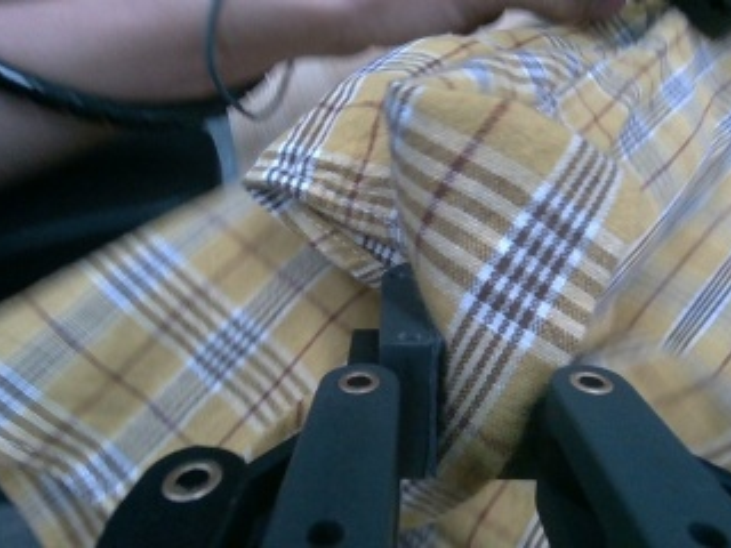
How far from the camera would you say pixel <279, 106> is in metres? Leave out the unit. 0.286
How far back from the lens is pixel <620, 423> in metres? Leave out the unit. 0.063
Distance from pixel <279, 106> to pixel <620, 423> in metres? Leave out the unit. 0.265
